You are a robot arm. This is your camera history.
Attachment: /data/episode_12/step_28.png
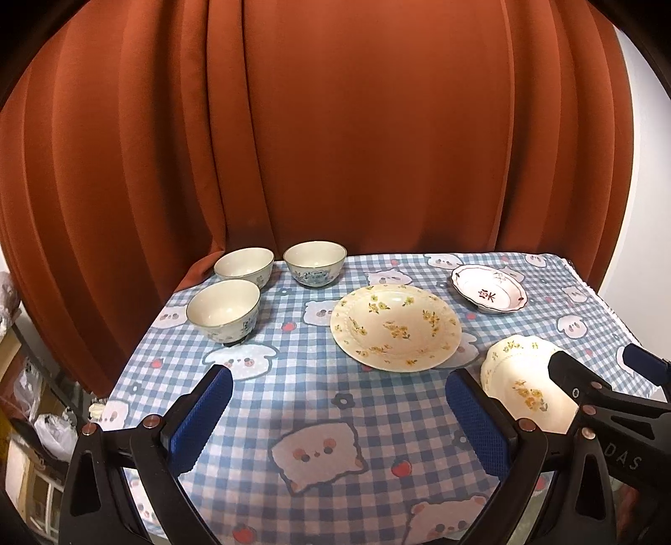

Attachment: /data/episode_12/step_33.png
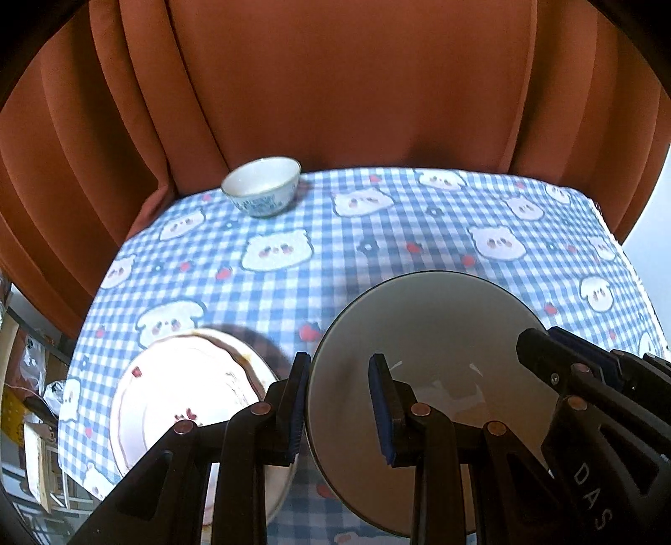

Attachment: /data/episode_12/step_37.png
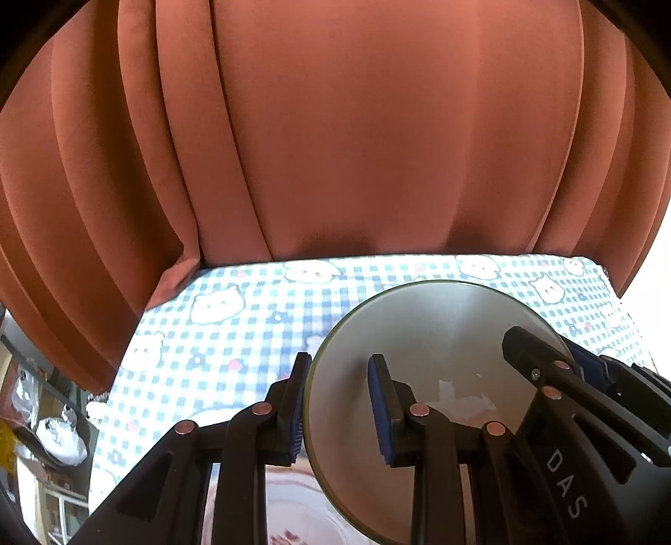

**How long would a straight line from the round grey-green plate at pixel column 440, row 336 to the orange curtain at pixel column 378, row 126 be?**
12.6 in

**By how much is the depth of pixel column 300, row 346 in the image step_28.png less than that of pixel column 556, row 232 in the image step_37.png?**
2.5 in

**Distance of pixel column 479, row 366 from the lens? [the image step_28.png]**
13.6 in

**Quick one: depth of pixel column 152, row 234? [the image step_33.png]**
16.1 in

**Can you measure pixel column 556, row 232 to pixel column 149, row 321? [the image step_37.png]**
36.1 in

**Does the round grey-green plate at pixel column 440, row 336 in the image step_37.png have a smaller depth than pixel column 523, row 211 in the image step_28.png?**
Yes

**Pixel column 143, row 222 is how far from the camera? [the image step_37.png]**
15.7 in

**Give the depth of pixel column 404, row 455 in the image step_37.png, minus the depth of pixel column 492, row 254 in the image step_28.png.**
-22.4 in

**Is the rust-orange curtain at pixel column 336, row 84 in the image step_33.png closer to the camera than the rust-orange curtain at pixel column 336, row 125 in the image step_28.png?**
Yes

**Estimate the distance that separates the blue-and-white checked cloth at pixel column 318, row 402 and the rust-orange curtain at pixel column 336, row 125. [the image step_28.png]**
20.0 in

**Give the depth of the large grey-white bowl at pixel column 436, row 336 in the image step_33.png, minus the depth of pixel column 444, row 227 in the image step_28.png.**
-18.7 in

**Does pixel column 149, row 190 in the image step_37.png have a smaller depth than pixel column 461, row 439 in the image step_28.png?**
No

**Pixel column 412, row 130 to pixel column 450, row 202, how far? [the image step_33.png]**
6.2 in

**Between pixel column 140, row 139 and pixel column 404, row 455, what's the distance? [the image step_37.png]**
16.8 in

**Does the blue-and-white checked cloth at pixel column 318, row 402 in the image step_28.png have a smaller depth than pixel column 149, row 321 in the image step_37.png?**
Yes

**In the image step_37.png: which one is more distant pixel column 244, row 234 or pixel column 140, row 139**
Pixel column 244, row 234

